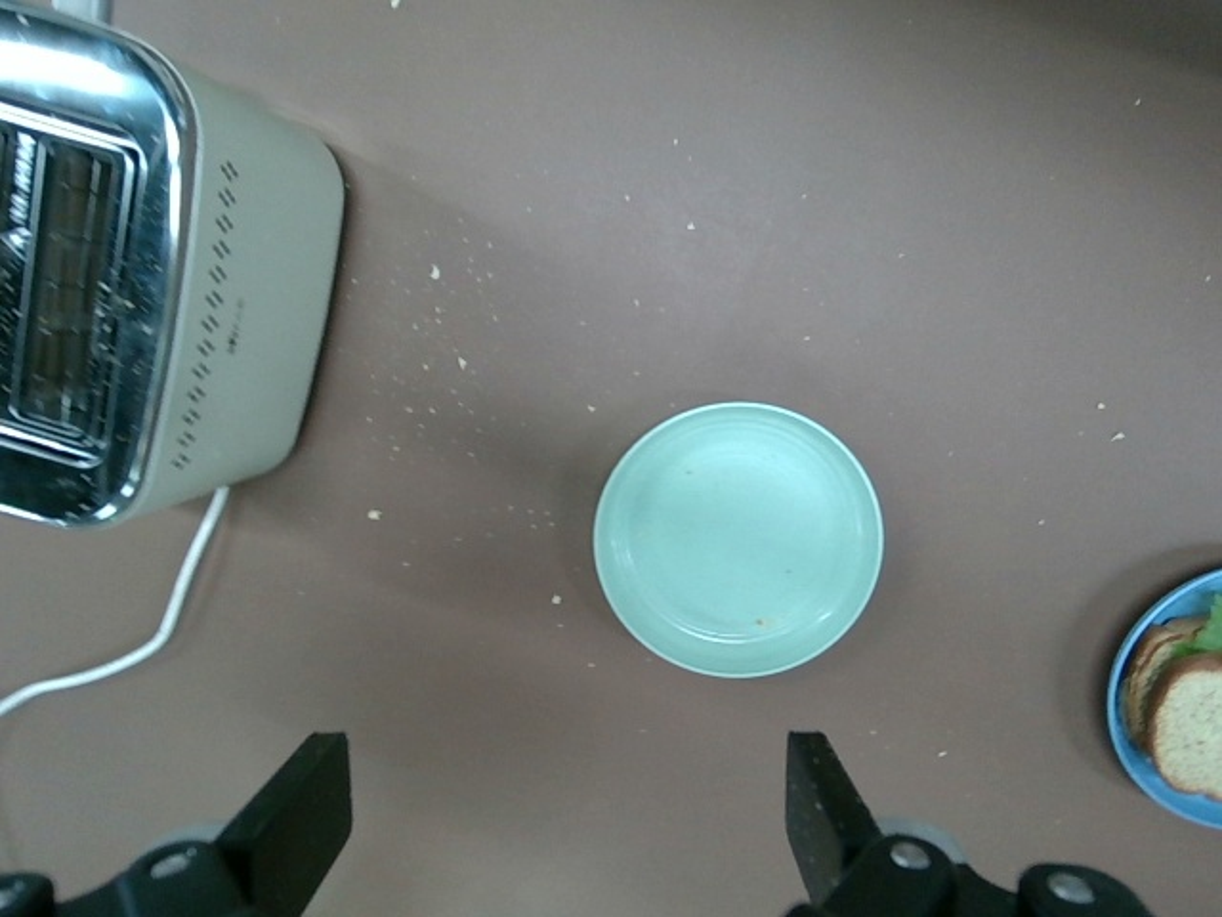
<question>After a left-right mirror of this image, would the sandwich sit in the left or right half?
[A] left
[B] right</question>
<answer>A</answer>
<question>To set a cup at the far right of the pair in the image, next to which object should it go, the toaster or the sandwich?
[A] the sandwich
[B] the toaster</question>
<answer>A</answer>
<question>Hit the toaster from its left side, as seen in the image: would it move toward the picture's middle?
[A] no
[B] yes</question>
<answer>B</answer>
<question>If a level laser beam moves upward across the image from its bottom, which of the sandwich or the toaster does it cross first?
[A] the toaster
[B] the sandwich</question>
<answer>B</answer>
